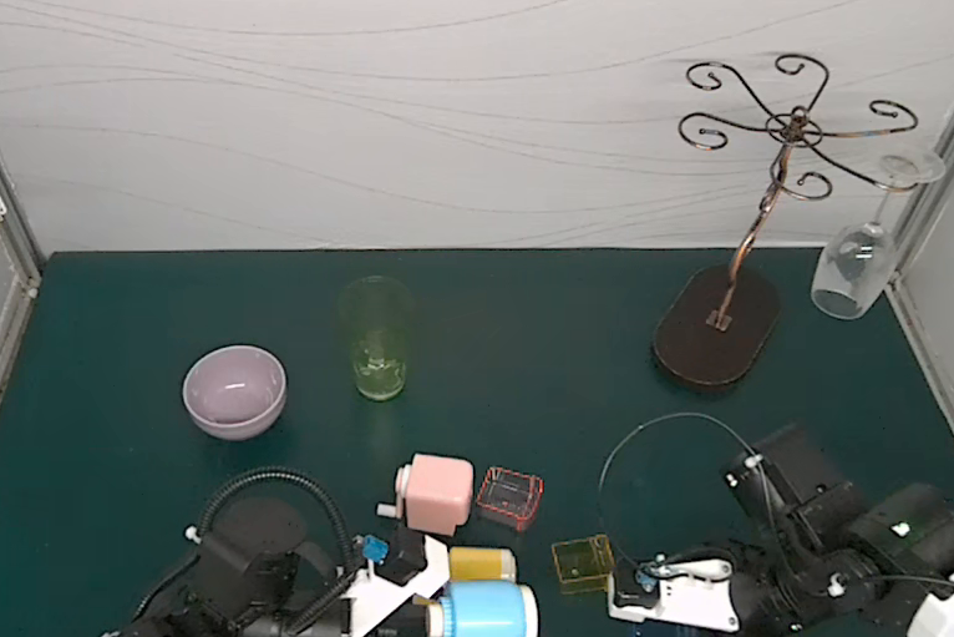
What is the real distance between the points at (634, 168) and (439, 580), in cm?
78.1
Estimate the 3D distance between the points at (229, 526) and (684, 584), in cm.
32.6
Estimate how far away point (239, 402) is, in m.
1.049
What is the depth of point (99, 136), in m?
1.113
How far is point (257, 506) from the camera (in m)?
0.646
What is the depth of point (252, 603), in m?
0.630
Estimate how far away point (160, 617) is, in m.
0.644
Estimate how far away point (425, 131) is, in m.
1.164
